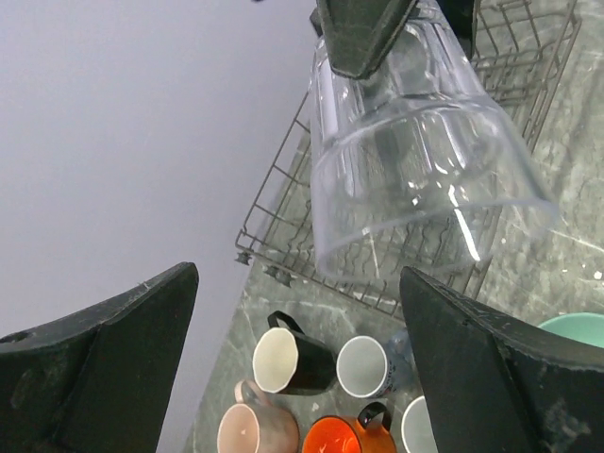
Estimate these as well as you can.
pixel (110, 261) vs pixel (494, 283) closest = pixel (494, 283)
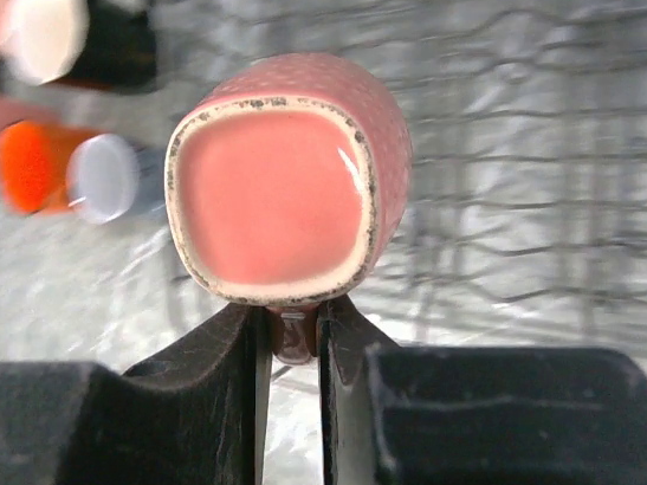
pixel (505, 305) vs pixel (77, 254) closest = pixel (505, 305)
